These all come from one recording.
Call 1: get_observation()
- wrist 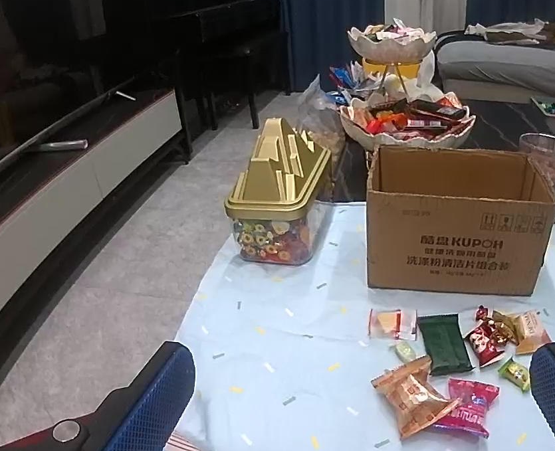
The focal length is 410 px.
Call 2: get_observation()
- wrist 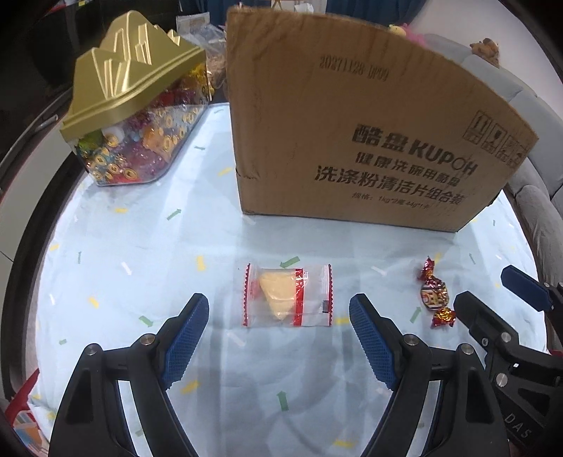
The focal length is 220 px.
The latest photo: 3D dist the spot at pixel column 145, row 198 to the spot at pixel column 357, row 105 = 20.0 centimetres
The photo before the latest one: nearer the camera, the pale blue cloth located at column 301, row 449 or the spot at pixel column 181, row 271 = the pale blue cloth located at column 301, row 449
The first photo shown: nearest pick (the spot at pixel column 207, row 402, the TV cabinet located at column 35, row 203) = the spot at pixel column 207, row 402
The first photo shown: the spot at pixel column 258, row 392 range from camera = 43.2 centimetres
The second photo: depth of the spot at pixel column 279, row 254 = 16.2 centimetres
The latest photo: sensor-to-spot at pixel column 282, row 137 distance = 10.9 centimetres
